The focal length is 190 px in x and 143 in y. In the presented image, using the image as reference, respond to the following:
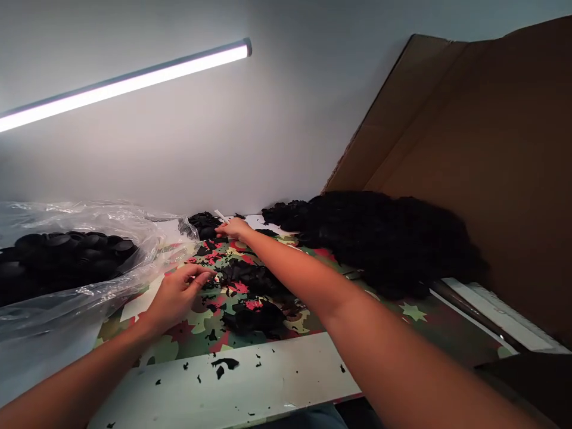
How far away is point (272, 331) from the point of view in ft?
1.026

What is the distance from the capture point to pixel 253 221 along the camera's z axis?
0.596 meters

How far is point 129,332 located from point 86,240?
20.7 centimetres

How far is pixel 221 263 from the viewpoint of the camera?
40.4 cm

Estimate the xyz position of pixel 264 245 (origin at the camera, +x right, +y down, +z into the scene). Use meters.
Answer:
(-0.042, 0.078, 0.353)

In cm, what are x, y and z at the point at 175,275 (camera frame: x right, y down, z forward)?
(-16.6, 12.7, 25.5)

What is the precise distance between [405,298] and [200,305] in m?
0.394

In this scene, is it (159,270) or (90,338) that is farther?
(159,270)

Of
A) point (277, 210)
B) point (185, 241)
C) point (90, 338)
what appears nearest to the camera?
point (90, 338)

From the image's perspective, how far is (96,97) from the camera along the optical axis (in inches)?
6.68

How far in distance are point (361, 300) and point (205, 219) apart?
428mm

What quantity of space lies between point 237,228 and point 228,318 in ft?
0.715

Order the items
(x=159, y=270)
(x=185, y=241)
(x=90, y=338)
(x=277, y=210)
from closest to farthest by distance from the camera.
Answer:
(x=90, y=338) < (x=159, y=270) < (x=185, y=241) < (x=277, y=210)

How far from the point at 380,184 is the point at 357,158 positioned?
0.404ft

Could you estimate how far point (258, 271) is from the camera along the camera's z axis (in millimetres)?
378

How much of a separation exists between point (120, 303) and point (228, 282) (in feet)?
0.633

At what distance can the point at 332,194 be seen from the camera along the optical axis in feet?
2.248

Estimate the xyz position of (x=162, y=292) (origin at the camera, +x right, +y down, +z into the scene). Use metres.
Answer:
(-0.178, 0.156, 0.239)

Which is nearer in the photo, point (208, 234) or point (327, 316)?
point (327, 316)

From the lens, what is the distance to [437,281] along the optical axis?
0.495m

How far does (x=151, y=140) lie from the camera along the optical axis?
486 millimetres

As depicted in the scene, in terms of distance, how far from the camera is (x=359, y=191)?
686 millimetres
